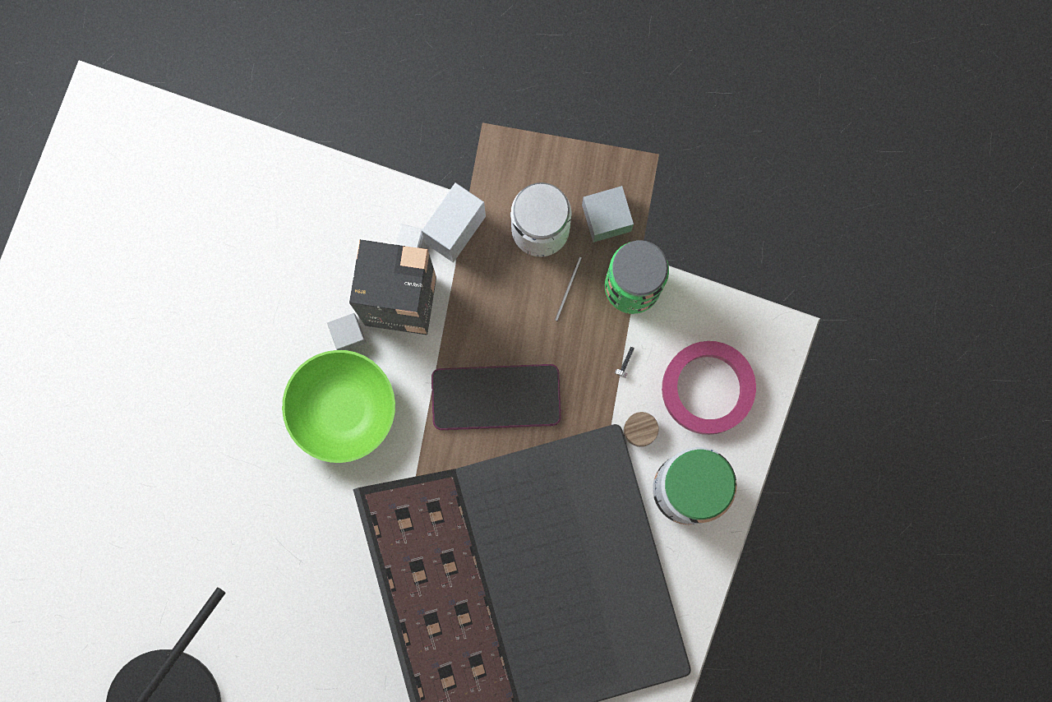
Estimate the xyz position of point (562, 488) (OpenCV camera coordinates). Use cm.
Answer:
(4.3, 16.1, 201.3)

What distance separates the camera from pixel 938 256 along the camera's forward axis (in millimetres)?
2804

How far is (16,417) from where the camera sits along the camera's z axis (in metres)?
2.035

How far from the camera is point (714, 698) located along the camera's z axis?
8.932 ft

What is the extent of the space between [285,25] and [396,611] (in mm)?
1312

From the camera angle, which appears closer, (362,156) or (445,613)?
(445,613)

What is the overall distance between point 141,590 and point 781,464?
114.4 cm

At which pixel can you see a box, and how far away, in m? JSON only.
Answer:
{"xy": [393, 287], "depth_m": 1.860}

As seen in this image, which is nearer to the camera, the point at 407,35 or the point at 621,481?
the point at 621,481

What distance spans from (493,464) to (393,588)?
0.227 m

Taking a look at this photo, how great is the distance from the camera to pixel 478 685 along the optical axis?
76.01 inches

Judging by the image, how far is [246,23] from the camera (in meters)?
2.848

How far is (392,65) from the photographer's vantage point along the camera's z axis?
111.80 inches

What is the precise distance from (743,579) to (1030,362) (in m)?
0.581

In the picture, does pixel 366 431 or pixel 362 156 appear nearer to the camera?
pixel 366 431

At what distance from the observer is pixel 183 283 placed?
2054 mm

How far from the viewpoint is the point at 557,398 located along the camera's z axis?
202.9 centimetres

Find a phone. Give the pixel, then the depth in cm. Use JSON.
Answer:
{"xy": [496, 397], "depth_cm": 202.9}

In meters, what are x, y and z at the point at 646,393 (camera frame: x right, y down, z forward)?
(0.142, 0.050, 2.039)
